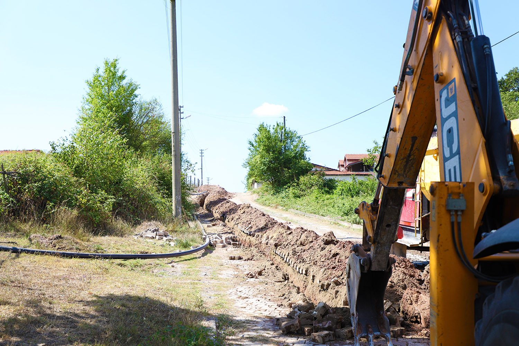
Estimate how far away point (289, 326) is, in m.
5.01
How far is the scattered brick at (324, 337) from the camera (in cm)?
467.6
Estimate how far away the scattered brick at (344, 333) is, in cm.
484.4
